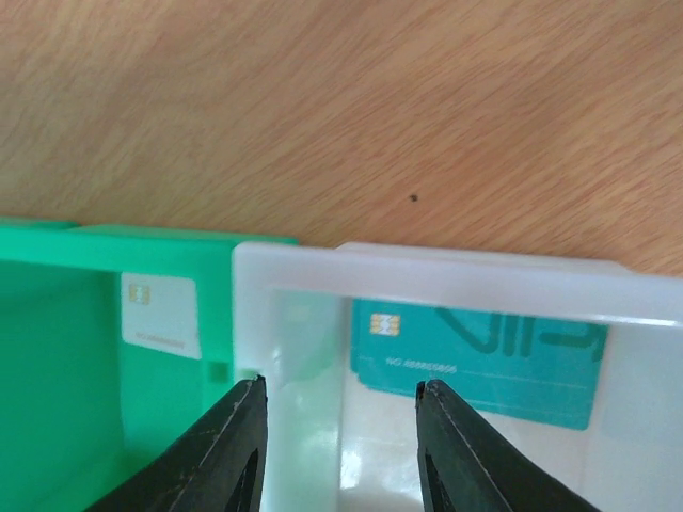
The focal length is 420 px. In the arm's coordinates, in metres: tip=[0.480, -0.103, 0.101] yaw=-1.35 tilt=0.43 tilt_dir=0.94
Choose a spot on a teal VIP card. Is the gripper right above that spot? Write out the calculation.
Teal VIP card: pixel (518, 367)
Spot straight below the gripper: (395, 314)
Error right in the picture ~ 0.046 m
Error up in the picture ~ -0.017 m
Picture right, in the arm's axes = (cos(yaw), sin(yaw)) = (cos(-1.35), sin(-1.35)) = (0.219, -0.976)
Picture up, in the arm's axes = (-sin(yaw), cos(yaw)) = (0.976, 0.219)
Move = error right * picture right + error up * picture up = 0.046 * (0.219, -0.976) + (-0.017) * (0.976, 0.219) = (-0.007, -0.049) m
New position = tip + move = (0.480, -0.103) + (-0.007, -0.049) = (0.473, -0.152) m
Distance to move = sqrt((-0.007)**2 + (-0.049)**2) = 0.049 m
Lined up (within 0.02 m)? 0.049 >= 0.02, so no
